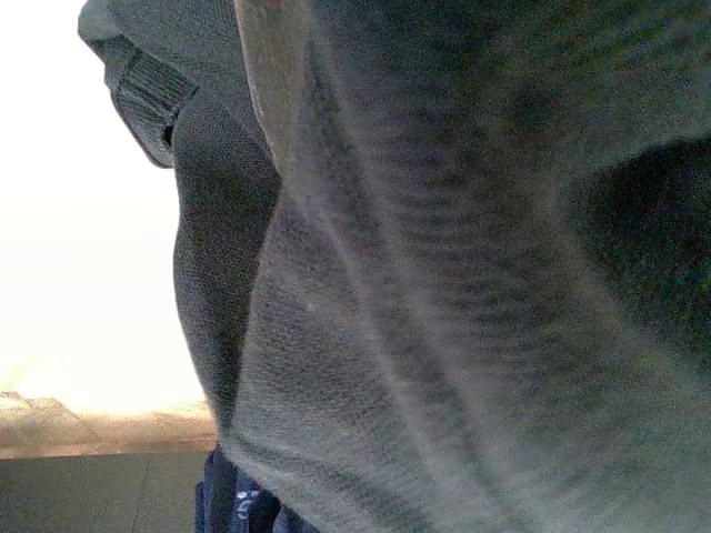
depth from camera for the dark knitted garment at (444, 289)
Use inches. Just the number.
2.7
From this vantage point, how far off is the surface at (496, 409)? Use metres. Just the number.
0.071
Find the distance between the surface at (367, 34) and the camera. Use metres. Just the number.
0.066
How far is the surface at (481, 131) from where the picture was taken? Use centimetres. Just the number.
6.5
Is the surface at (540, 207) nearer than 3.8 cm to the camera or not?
No.
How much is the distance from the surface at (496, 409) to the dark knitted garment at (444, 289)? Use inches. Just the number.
0.9
